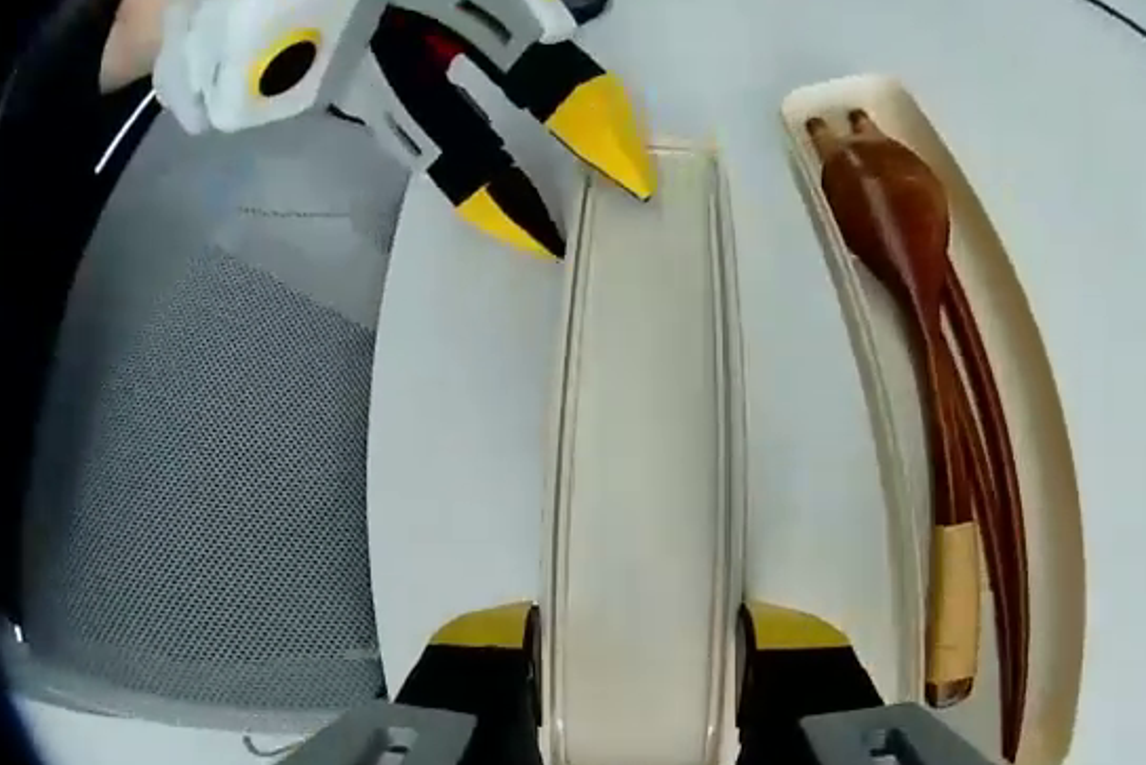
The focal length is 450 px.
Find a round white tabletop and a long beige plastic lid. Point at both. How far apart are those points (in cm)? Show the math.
Round white tabletop: pixel (462, 403), depth ≈ 19.4 cm
Long beige plastic lid: pixel (643, 487), depth ≈ 12.5 cm
Difference across the image ≈ 8.4 cm
Depth difference = 19.4 − 12.5 = 6.9 cm
Total distance = √(difference across the image² + depth difference²) = √(8.4² + 6.9²) = 10.9 cm
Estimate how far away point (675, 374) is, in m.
0.129
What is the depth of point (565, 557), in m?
0.122
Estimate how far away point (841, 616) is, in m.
0.108
